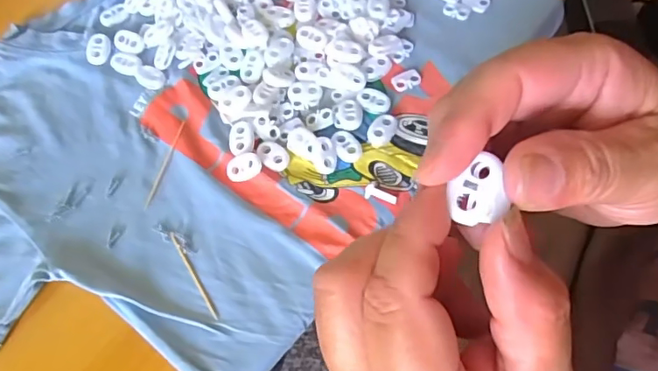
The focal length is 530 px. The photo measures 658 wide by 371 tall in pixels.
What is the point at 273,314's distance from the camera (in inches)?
11.33

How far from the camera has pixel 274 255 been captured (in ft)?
0.992

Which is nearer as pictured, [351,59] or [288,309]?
[288,309]

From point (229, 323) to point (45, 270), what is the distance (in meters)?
0.110

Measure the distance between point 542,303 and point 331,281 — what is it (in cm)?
5.9

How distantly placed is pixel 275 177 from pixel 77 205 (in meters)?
0.123

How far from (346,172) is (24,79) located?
23.5 centimetres

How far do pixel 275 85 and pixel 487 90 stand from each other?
8.09 inches

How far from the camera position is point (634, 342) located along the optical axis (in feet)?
0.600

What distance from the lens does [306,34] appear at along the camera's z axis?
1.166 feet

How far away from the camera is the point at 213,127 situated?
1.108ft

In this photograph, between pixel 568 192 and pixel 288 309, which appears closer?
pixel 568 192

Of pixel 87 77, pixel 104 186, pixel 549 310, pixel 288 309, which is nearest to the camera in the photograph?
pixel 549 310

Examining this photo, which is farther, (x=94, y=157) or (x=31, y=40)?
(x=31, y=40)

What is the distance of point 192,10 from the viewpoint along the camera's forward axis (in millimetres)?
369

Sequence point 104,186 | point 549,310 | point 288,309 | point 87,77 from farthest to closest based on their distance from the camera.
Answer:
point 87,77 → point 104,186 → point 288,309 → point 549,310

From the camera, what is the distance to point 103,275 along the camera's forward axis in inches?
11.82

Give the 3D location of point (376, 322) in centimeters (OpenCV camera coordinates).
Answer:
(1.3, 3.7, 14.5)

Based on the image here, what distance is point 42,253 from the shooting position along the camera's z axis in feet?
1.013

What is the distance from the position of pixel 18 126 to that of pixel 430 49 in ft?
0.916

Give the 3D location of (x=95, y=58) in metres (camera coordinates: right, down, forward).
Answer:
(-0.161, -0.088, 0.366)

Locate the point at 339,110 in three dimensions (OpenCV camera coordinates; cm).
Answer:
(0.6, -4.7, 33.2)

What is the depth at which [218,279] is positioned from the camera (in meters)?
0.299
